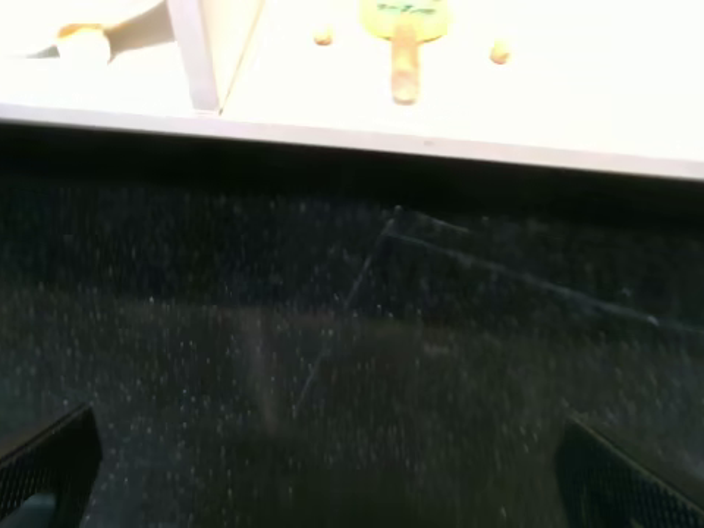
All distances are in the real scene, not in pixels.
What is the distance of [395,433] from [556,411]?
7.8 centimetres

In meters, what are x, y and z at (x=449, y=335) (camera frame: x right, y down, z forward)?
(0.050, 0.037, 0.251)

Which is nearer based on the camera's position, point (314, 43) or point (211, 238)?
point (314, 43)

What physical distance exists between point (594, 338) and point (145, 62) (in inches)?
10.30

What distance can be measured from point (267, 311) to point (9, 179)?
19.7cm

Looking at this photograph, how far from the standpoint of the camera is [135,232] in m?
0.277

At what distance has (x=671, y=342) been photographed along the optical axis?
258mm

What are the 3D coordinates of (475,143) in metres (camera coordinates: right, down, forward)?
(0.053, -0.052, 0.210)

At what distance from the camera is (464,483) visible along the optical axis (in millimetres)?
209

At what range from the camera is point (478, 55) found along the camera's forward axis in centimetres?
24.4

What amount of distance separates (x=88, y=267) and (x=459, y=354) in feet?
0.679

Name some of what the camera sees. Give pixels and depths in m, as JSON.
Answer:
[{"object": "paddle-shaped toy", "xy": [405, 53], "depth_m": 0.220}]

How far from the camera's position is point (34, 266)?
0.259 m

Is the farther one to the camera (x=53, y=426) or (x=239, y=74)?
(x=239, y=74)

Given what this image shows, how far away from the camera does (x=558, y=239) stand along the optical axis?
0.293 meters

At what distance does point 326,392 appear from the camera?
0.229 metres

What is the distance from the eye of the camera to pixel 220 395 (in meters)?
0.224

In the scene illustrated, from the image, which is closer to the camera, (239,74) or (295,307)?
(239,74)
